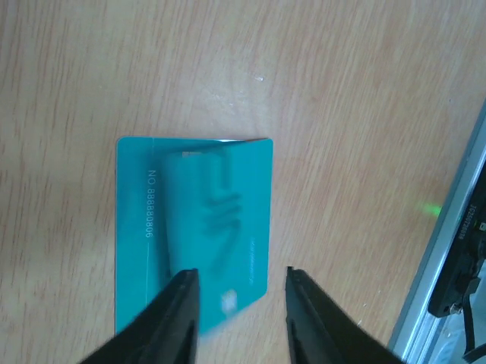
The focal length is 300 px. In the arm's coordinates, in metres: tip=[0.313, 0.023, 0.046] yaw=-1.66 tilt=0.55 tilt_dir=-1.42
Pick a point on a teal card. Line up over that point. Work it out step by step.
Teal card: at (216, 185)
Going straight down, the gripper lands at: (197, 235)
Gap right in the picture: about 0.010 m
Gap up in the picture: about 0.020 m
Picture right, in the arm's axes = (cos(yaw), sin(yaw)) = (cos(-1.66), sin(-1.66)) = (-0.089, -0.996)
Picture up, in the arm's axes = (-sin(yaw), cos(yaw)) = (0.996, -0.089)
Move = gap right * picture right + gap up * picture up = 0.010 * (-0.089, -0.996) + 0.020 * (0.996, -0.089) = (0.019, -0.012) m
Goal = tip + move = (0.313, 0.023) + (0.019, -0.012) = (0.332, 0.011) m
Distance to move = sqrt(0.019^2 + (-0.012)^2) = 0.022 m
Lined up already (within 0.02 m)? 0.022 >= 0.02, so no
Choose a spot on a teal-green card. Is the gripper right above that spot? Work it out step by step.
Teal-green card: at (193, 196)
Going straight down, the gripper lands at: (197, 235)
Gap right in the picture: about -0.001 m
Gap up in the picture: about 0.017 m
Picture right, in the arm's axes = (cos(yaw), sin(yaw)) = (cos(-1.66), sin(-1.66)) = (-0.089, -0.996)
Picture up, in the arm's axes = (-sin(yaw), cos(yaw)) = (0.996, -0.089)
Move = gap right * picture right + gap up * picture up = -0.001 * (-0.089, -0.996) + 0.017 * (0.996, -0.089) = (0.017, -0.001) m
Goal = tip + move = (0.313, 0.023) + (0.017, -0.001) = (0.330, 0.022) m
Distance to move = sqrt(0.017^2 + (-0.001)^2) = 0.017 m
Lined up (within 0.02 m)? 0.017 < 0.02, so yes
